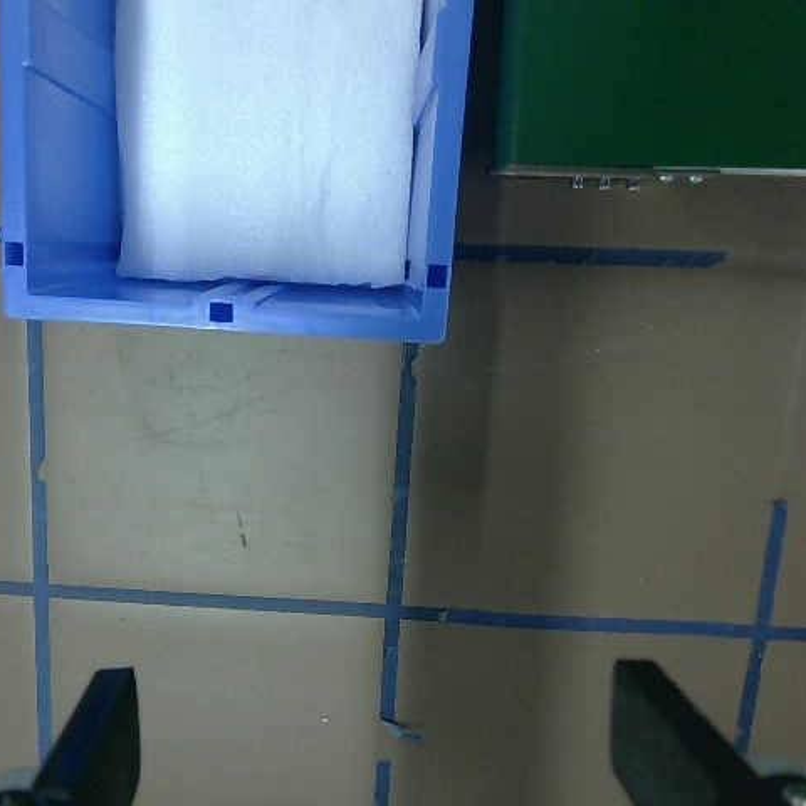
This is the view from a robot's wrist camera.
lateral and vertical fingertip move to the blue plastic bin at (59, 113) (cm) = left: 13, up: 17
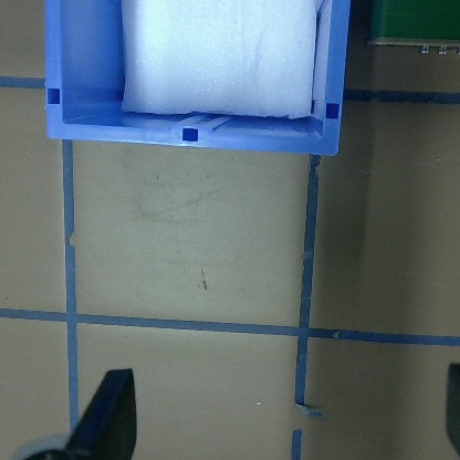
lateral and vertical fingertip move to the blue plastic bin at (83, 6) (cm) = left: 13, up: 17
